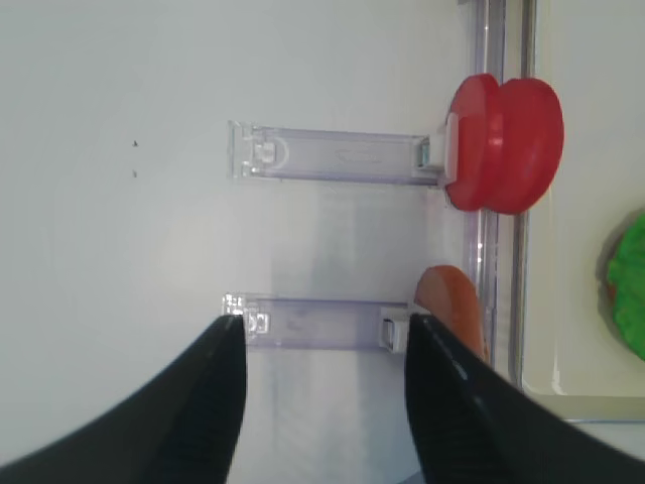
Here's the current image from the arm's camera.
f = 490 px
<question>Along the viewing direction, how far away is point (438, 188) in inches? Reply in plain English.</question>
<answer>Point (438, 188) appears at a camera distance of 13.6 inches.</answer>
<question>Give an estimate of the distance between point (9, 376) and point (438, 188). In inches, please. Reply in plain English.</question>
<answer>A straight line from point (9, 376) to point (438, 188) would be 12.3 inches long.</answer>
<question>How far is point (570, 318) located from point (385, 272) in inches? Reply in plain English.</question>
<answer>Point (570, 318) and point (385, 272) sit about 5.4 inches from each other.</answer>
